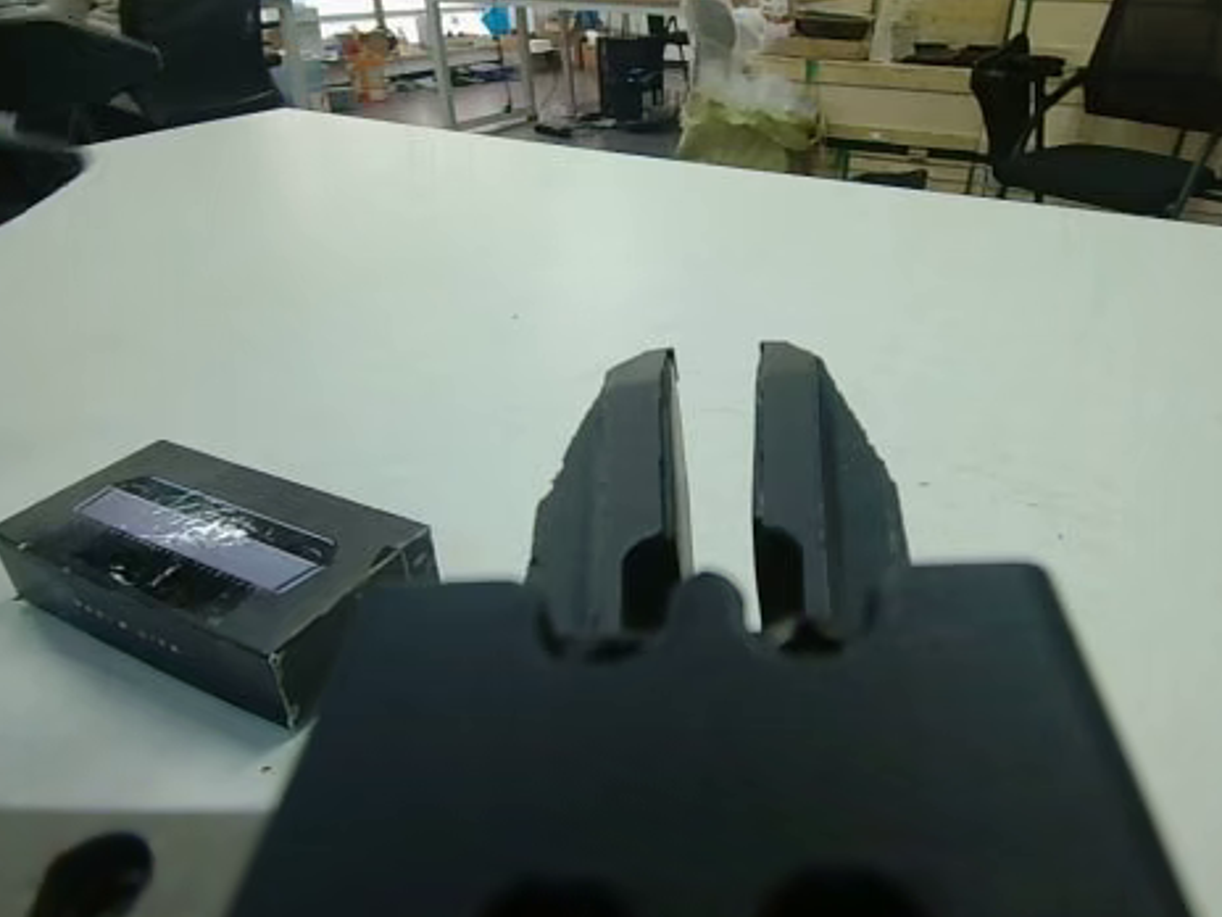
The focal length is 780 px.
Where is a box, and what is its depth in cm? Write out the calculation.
Pixel: (212, 567)
Opposite edges: (165, 670), (248, 470)
Size in the image = √((248 − 165)² + (670 − 470)²) = 217 px
Real size ≈ 6.3 cm
Depth = focal length × real size ÷ size in the image = 780 × 6.3 ÷ 217 = 22.6 cm
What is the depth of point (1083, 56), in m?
2.38
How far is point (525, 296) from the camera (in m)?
0.44
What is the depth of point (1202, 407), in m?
0.34
